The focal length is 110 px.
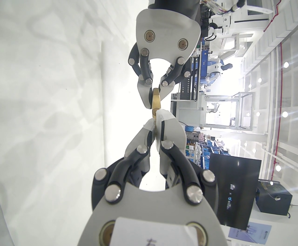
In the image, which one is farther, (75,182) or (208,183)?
(75,182)

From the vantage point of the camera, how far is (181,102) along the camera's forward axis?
3.27m

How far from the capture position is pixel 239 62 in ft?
17.32

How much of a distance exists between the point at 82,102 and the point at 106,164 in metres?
0.13

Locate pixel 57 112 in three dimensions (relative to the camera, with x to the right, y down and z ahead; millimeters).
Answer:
(-125, -7, 138)

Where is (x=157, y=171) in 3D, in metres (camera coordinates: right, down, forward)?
(0.028, 0.253, 0.515)

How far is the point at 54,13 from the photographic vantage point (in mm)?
119

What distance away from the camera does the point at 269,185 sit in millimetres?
2552

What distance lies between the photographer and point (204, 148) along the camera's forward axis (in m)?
5.00

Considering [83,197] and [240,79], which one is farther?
[240,79]

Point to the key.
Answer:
(153,115)

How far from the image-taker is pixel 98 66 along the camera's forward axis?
7.30 inches

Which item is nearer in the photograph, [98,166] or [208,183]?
[208,183]

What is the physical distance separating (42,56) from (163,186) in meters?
0.72

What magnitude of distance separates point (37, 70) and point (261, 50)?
6488mm

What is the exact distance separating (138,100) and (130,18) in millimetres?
193

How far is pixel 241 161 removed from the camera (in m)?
1.89

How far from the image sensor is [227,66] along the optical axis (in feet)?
10.09
